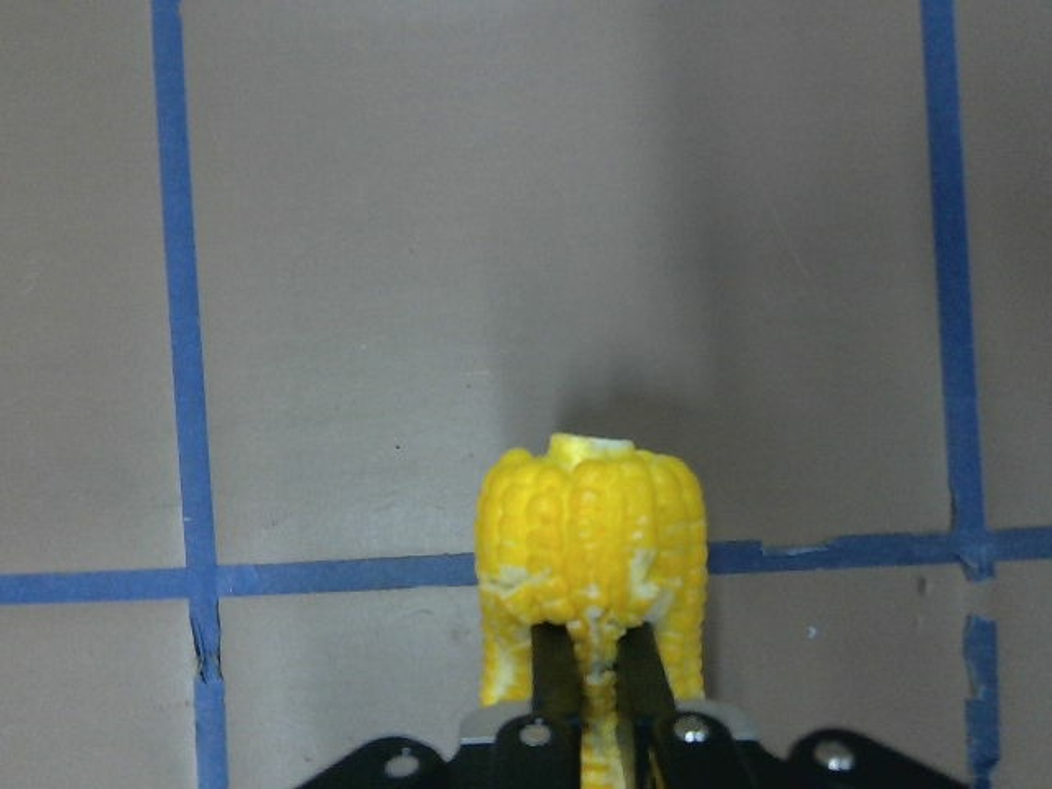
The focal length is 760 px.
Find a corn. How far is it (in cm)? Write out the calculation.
Pixel: (589, 530)
Endpoints: (482, 611), (702, 611)
Size in pixels = 702 - 482 = 220 px
True size ≈ 4.7 cm
Depth = focal length × true size / size in pixels = 760 × 4.7 / 220 = 16.2 cm
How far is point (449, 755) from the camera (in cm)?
23.7
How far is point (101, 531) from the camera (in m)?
0.242
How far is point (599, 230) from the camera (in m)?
0.234
